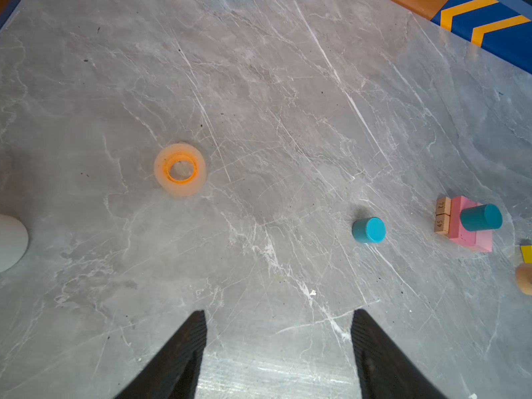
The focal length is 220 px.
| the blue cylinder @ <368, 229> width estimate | 3.9 centimeters |
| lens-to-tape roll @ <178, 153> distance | 24.3 centimeters |
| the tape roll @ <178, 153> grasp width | 5.0 centimeters |
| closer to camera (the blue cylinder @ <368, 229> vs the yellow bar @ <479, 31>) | the blue cylinder |
